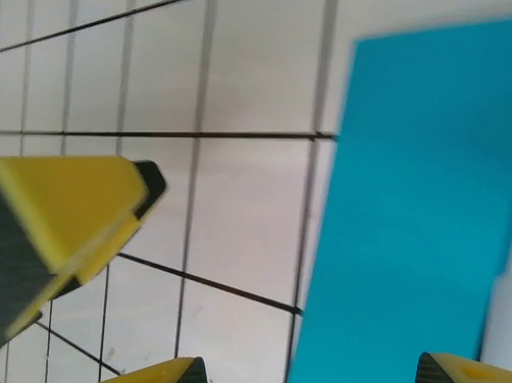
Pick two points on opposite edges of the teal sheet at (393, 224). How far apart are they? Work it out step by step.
Actual span ≈ 8.7 cm
Opposite edges: (325, 211), (508, 247)
Span in pixels = √((508 − 325)² + (247 − 211)²) = 187 px
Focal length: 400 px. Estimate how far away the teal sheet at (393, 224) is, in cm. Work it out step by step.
Depth = focal length × actual span ÷ span in pixels = 400 × 8.7 ÷ 187 = 18.6 cm
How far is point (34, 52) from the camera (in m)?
0.438
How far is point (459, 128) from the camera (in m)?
0.167
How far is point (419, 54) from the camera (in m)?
0.180
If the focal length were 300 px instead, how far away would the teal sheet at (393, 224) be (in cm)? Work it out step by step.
Depth = focal length × actual span ÷ span in pixels = 300 × 8.7 ÷ 187 = 14.0 cm
